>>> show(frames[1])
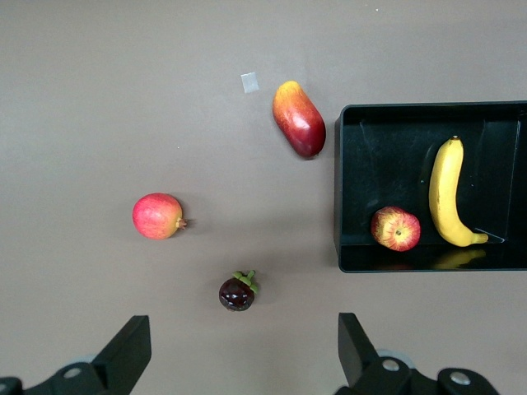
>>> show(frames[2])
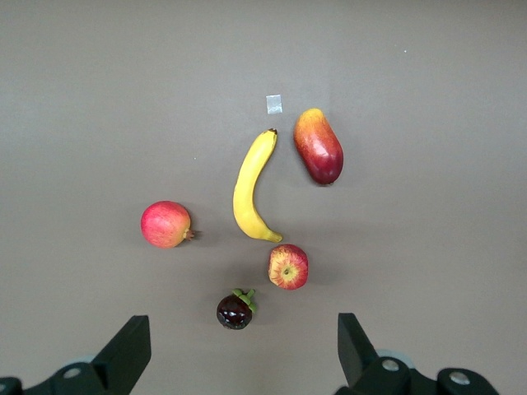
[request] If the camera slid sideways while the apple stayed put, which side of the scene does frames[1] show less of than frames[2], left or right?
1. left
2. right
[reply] 2. right
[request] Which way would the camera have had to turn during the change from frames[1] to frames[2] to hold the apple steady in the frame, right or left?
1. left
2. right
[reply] 1. left
